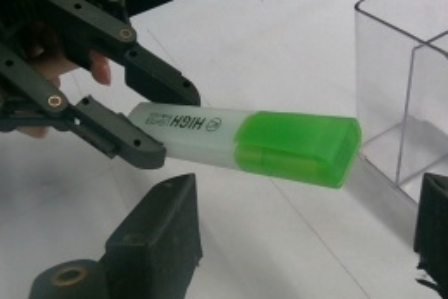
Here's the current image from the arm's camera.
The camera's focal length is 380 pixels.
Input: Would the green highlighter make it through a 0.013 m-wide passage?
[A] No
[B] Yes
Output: [A] No
